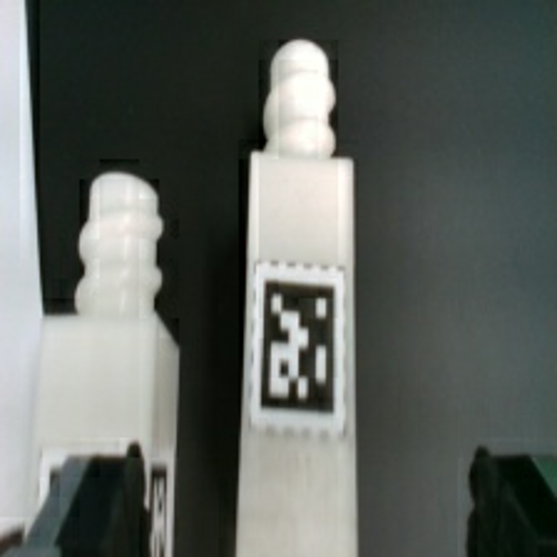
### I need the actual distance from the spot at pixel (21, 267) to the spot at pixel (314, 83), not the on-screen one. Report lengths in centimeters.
~10.7cm.

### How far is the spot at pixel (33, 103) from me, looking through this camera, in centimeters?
~14.6cm.

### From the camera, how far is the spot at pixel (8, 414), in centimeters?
~12.9cm.

